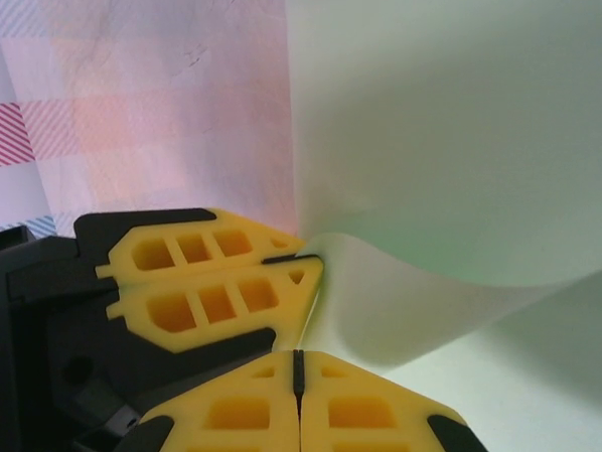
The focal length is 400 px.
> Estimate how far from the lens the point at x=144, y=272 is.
Roughly 3.9 inches
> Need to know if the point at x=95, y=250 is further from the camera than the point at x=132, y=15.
Nope
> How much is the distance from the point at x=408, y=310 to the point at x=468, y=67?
Roughly 2.5 inches
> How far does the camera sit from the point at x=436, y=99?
Roughly 3.5 inches
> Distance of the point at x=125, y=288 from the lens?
Roughly 3.7 inches
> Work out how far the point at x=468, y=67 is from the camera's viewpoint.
Roughly 3.2 inches
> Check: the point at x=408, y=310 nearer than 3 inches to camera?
Nope
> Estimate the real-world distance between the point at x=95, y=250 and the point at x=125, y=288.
Roughly 0.5 inches
